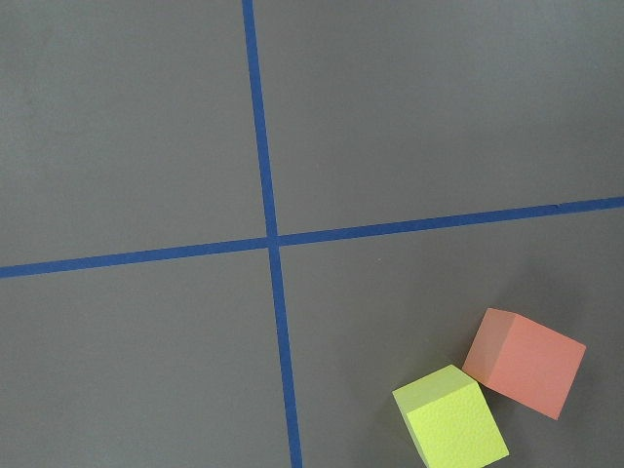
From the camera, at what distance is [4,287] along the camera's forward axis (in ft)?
1.36

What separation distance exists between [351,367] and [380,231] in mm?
127

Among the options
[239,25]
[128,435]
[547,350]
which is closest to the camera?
[547,350]

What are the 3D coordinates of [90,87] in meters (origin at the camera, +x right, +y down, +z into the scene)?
(-0.212, -0.142, 0.431)

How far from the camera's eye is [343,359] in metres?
0.41

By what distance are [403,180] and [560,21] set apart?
221mm

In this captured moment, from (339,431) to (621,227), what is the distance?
1.056 feet

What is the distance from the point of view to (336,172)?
0.42 m

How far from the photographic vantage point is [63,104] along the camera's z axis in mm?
429

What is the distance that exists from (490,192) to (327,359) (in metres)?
0.22

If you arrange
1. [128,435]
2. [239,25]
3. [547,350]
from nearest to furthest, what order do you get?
[547,350]
[128,435]
[239,25]

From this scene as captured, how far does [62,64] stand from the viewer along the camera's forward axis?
0.43 metres

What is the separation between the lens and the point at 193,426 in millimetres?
407

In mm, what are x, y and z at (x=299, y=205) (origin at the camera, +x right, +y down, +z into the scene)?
(-11, -29, 422)

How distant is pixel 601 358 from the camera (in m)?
0.41

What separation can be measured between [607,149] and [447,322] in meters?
0.23

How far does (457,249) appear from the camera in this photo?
1.376ft

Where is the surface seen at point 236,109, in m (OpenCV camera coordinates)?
(-0.072, -0.120, 0.429)

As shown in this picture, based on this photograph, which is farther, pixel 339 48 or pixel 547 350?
pixel 339 48

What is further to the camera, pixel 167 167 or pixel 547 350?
pixel 167 167

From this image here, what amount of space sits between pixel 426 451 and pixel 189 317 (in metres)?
0.23

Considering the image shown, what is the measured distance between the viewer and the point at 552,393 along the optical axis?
13.70 inches

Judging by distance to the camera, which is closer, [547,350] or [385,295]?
[547,350]
